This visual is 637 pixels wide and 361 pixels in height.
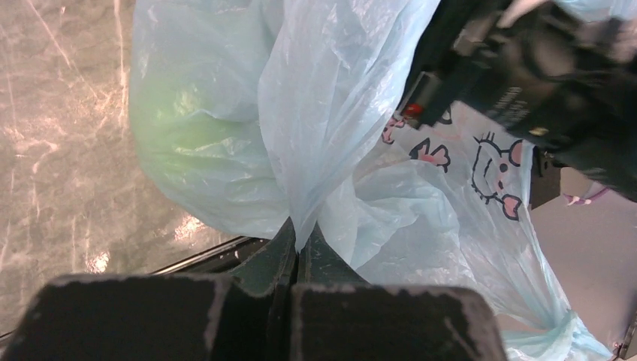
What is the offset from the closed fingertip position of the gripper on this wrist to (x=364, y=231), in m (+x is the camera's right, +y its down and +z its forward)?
(0.041, 0.018, 0.089)

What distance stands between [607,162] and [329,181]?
13.5cm

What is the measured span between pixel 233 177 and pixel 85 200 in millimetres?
115

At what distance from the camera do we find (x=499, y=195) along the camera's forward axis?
0.731ft

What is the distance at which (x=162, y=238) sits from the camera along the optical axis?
269 mm

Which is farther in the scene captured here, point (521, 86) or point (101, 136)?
point (101, 136)

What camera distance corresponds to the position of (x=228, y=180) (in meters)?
0.237

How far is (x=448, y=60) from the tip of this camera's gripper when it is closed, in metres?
0.102

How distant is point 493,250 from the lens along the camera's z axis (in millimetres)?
221

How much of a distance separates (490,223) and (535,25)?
133 mm

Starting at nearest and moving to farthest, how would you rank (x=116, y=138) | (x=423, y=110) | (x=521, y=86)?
(x=521, y=86) → (x=423, y=110) → (x=116, y=138)

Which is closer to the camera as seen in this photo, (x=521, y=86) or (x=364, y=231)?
(x=521, y=86)

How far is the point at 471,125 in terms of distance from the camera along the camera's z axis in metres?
0.234

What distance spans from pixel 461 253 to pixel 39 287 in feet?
1.025

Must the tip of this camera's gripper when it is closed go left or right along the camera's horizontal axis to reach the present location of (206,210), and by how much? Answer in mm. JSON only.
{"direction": "left", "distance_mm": 78}

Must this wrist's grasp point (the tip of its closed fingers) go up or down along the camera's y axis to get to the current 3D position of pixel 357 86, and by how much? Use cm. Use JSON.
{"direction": "up", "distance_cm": 5.0}

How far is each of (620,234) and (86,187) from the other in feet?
2.645

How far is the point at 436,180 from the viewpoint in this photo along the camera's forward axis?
0.249m

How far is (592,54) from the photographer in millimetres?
136

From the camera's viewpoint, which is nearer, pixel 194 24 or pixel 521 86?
pixel 521 86

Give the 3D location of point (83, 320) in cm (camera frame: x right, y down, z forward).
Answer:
(-2.3, 1.3, 3.1)

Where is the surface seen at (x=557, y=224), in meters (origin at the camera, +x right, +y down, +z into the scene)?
(0.370, 0.065, 0.494)

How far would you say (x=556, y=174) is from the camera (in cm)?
47.0

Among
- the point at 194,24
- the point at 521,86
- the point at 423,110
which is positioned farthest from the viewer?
the point at 194,24

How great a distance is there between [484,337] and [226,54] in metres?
0.234

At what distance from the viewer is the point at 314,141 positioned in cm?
11.5

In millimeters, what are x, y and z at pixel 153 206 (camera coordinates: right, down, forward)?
(-133, 19, 261)
